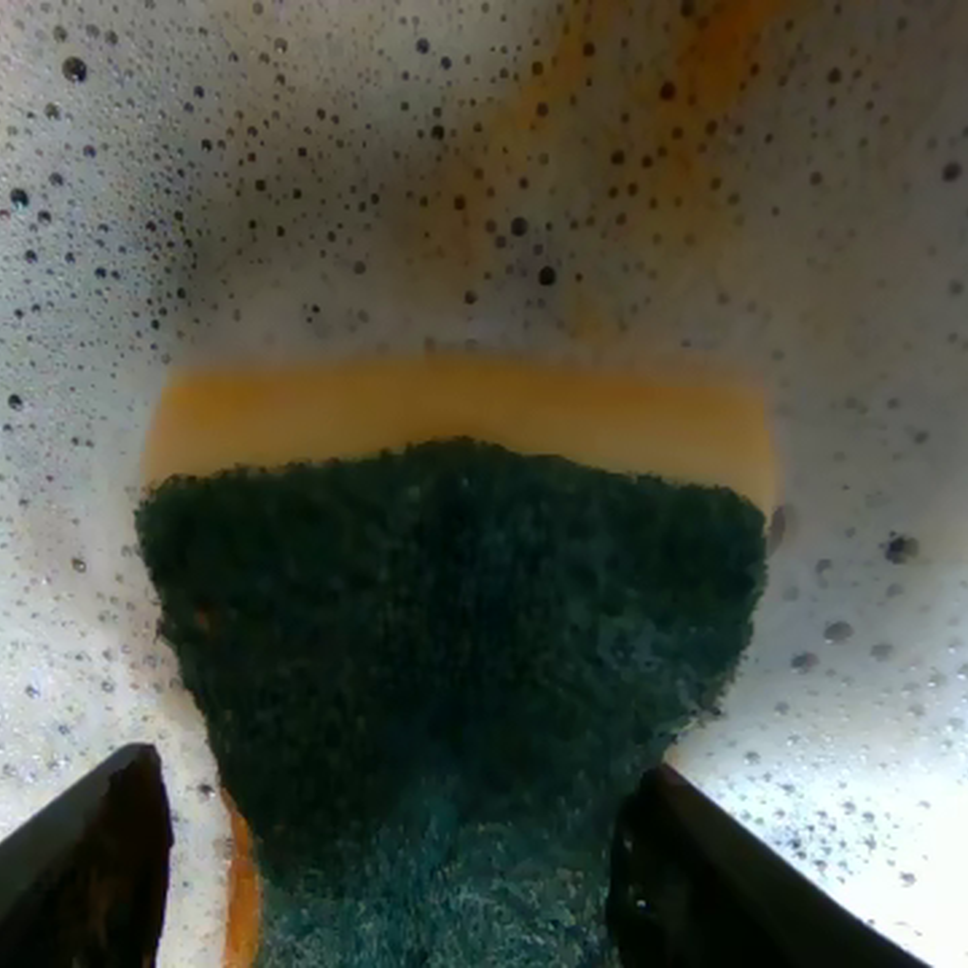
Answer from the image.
[request] Figure out the distance from the fingertips to the green-yellow sponge at (455, 619). Roughly is fine.
[reply] 28 mm.
